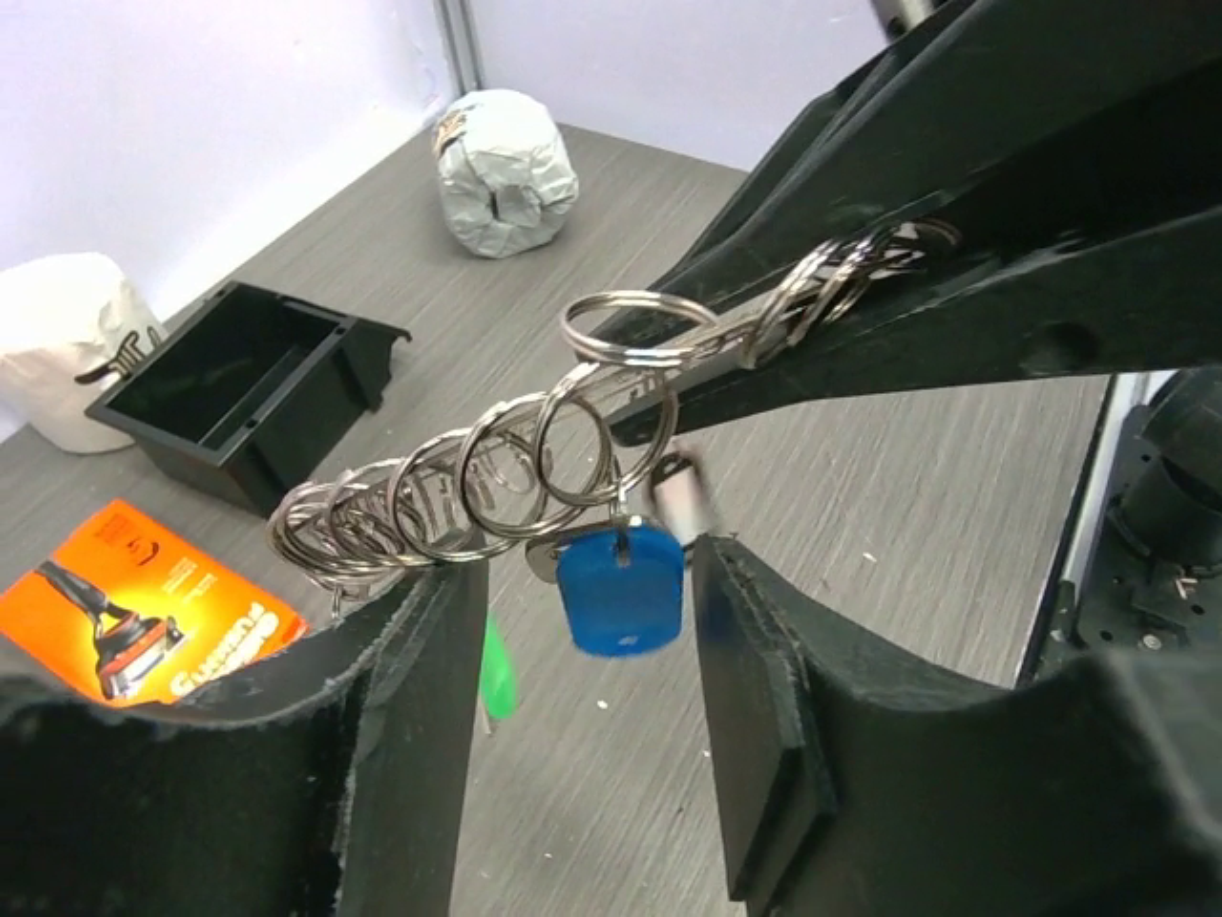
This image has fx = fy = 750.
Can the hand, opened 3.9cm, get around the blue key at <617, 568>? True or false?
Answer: true
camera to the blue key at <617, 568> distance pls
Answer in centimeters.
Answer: Roughly 12.9cm.
